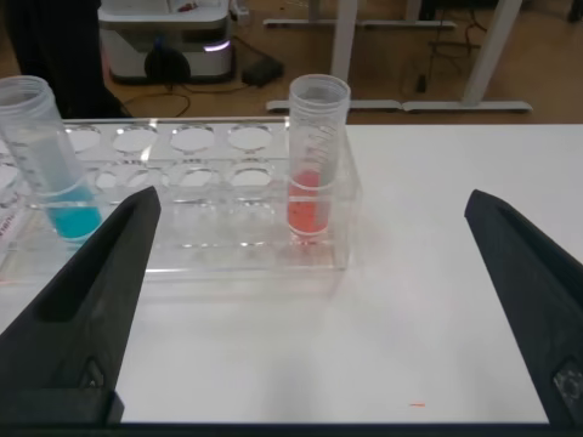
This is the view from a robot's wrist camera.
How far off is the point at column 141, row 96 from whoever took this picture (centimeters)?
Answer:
Approximately 175.0 centimeters
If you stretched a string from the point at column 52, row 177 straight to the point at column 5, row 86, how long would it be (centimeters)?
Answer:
Approximately 4.8 centimeters
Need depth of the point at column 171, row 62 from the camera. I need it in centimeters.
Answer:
Approximately 173.9 centimeters
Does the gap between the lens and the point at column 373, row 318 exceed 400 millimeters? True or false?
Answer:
False
